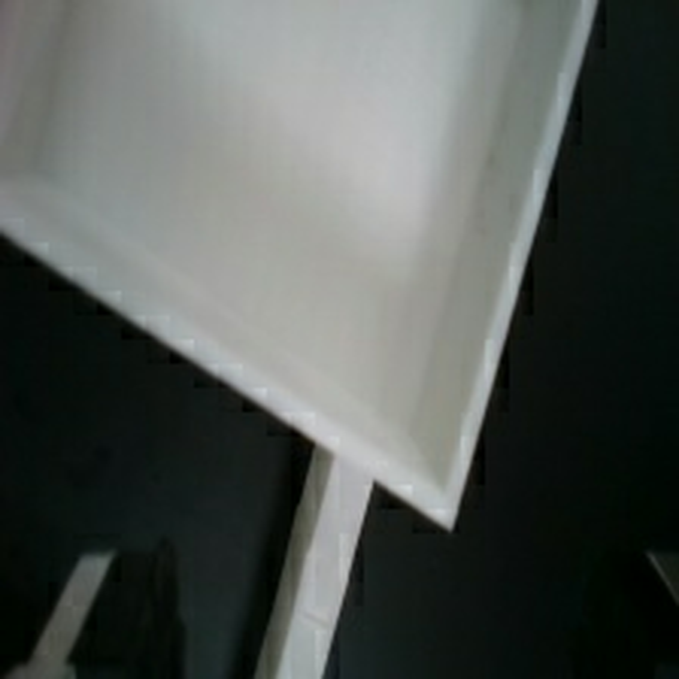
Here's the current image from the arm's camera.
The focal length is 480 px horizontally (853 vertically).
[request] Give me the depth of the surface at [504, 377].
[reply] Looks like 10.4in.
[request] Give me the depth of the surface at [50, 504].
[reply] Looks like 8.4in.
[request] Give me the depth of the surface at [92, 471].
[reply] Looks like 8.5in.
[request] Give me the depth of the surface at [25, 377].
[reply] Looks like 8.1in.
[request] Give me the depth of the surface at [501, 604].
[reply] Looks like 11.1in.
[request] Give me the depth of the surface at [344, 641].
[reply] Looks like 10.2in.
